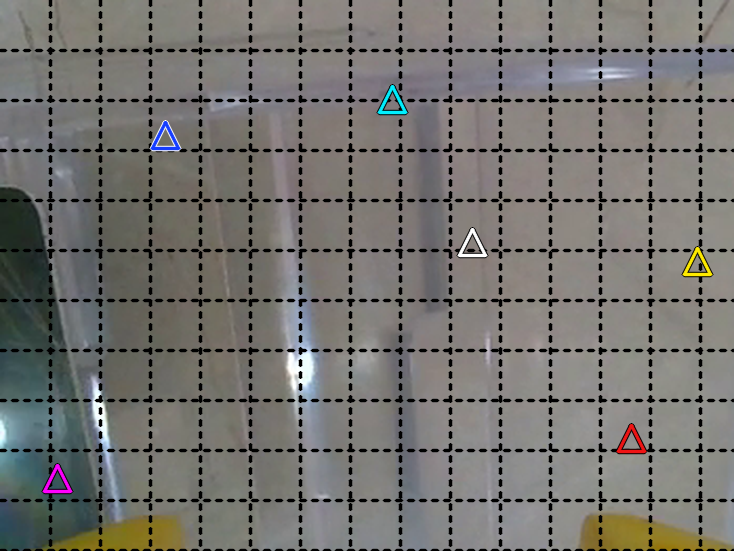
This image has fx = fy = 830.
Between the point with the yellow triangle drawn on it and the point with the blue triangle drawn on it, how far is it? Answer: 104 mm
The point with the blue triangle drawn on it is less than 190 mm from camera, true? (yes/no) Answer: yes
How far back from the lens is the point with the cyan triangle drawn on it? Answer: 134 mm
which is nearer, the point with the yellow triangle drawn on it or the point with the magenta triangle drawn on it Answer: the point with the magenta triangle drawn on it
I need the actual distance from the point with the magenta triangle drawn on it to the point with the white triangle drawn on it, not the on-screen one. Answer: 78 mm
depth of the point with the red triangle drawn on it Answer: 170 mm
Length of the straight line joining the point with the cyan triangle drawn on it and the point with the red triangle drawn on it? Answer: 88 mm
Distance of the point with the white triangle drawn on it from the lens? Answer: 146 mm
